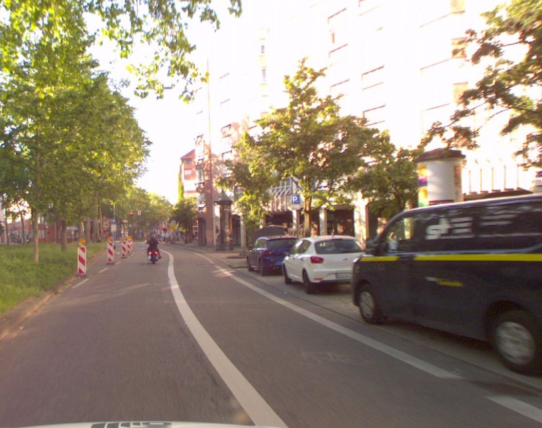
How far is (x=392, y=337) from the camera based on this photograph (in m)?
8.05

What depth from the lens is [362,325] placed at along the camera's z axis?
9.14 metres

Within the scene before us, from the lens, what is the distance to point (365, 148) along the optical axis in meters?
25.5

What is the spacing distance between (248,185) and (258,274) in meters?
14.1

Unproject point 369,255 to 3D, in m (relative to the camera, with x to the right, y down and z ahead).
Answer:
(1.49, 0.70, 9.20)

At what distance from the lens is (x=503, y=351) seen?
6505mm

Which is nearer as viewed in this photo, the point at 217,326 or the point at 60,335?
the point at 60,335

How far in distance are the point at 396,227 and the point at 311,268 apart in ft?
15.1

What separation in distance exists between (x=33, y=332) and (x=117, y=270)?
571 inches

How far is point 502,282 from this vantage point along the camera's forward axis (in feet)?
21.2

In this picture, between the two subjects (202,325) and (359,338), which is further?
(202,325)

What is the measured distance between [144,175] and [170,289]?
5113 cm

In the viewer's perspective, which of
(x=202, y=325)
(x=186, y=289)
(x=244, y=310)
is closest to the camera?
(x=202, y=325)

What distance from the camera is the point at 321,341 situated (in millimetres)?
7486

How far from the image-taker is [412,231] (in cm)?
816

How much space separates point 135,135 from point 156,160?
43.6ft

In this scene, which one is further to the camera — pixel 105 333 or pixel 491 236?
pixel 105 333

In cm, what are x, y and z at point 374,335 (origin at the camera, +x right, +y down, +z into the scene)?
(141, 181, 819)

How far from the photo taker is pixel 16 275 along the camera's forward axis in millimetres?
11169

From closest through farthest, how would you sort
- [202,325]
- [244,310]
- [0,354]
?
[0,354] → [202,325] → [244,310]

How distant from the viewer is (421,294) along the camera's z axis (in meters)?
7.83

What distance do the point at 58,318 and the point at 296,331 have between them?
416 cm

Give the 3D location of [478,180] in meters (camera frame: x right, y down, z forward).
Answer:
(11.17, -1.84, 33.80)
